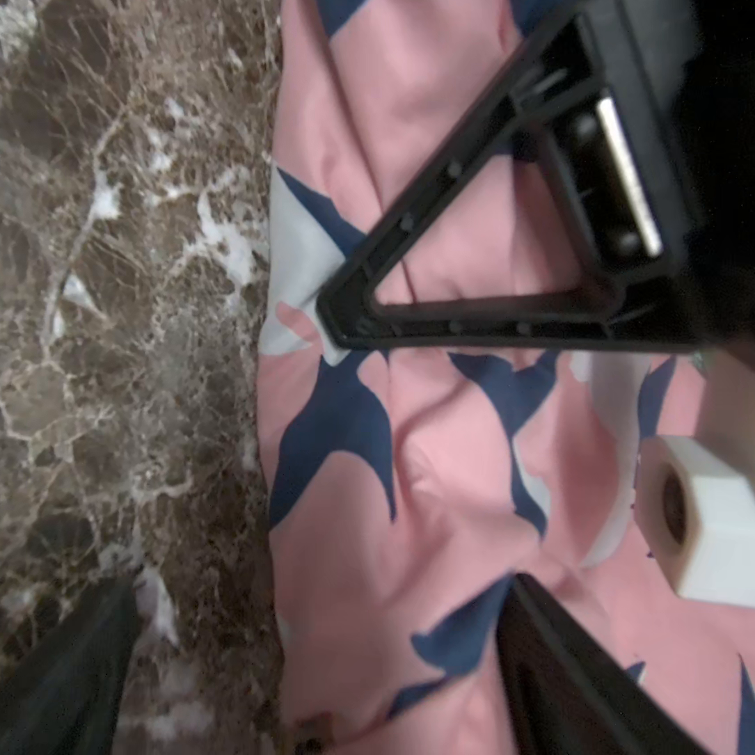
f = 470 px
Query: Forward gap along the gripper's axis between gripper tips and the fabric near (451,466)?
A. 46 mm B. 163 mm C. 24 mm D. 86 mm
Result: C
Query: How much higher or lower than the tool line is the fabric near (451,466), as seen by the wrist camera?
Result: 13 mm up
Query: right shift needed to reach the fabric near (451,466)?
A. No B. Yes
Result: B
